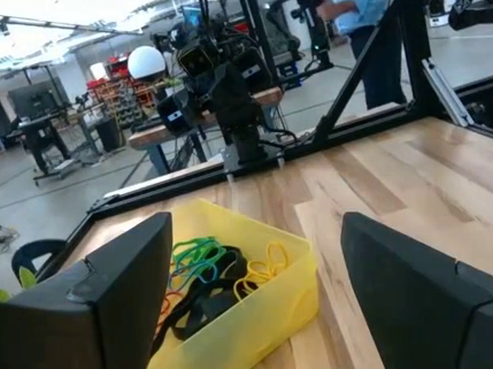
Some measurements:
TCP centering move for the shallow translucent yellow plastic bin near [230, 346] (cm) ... left by 1.1, then down by 17.9
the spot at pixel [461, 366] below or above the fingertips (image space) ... below
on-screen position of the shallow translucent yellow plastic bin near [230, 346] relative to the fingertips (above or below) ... below
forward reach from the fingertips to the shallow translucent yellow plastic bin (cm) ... 13.2
